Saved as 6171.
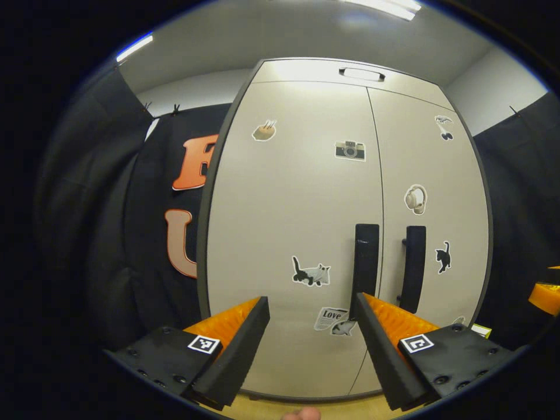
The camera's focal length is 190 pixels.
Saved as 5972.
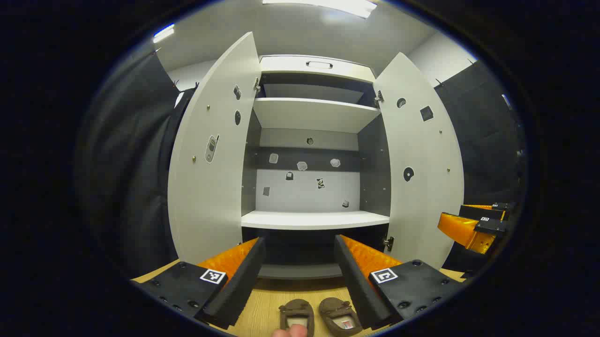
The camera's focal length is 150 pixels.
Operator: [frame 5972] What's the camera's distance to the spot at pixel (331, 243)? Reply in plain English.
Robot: Roughly 24.9 in.
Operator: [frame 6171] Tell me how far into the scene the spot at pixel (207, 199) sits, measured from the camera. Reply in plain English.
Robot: The depth is 11.1 in.
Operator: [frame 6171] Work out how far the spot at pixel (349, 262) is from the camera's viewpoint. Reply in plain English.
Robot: Depth: 9.1 in.
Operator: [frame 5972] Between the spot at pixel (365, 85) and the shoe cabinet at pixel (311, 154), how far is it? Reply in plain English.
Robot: 18.7 in
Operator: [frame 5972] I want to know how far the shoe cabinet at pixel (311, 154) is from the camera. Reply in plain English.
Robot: Roughly 30.0 in from the viewpoint.
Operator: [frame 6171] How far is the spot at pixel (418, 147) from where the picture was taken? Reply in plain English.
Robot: Somewhere near 9.7 in.
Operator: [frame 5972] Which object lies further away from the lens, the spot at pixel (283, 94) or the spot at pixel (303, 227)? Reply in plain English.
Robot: The spot at pixel (283, 94) is the farther one.
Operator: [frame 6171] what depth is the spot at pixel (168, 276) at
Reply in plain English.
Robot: I'd say 30.1 in.
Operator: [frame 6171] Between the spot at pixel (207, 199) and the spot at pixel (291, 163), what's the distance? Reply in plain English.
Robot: roughly 5.8 in
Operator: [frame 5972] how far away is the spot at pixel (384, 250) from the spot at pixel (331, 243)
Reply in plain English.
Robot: roughly 11.9 in
